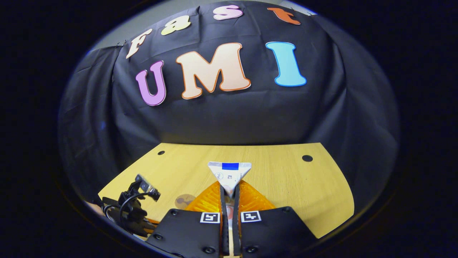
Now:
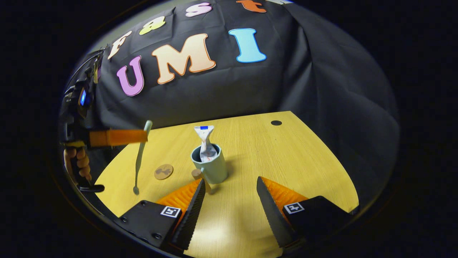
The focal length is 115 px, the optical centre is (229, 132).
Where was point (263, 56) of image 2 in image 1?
[303, 80]
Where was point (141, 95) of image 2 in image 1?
[162, 107]
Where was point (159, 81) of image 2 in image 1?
[184, 95]
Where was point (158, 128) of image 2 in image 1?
[178, 144]
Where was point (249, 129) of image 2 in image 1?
[280, 164]
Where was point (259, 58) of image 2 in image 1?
[299, 82]
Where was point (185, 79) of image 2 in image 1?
[214, 97]
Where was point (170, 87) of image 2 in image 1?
[196, 103]
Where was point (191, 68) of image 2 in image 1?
[222, 86]
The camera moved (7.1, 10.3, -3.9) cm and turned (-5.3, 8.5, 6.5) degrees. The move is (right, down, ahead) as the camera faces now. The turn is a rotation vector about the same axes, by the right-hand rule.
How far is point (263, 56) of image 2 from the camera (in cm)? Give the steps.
Same point in image 1: (303, 80)
Lens distortion: too large to triangulate
Depth ≈ 47.3 cm
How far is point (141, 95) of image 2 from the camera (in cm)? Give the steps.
Same point in image 1: (162, 107)
Lens distortion: too large to triangulate
Depth ≈ 55.3 cm
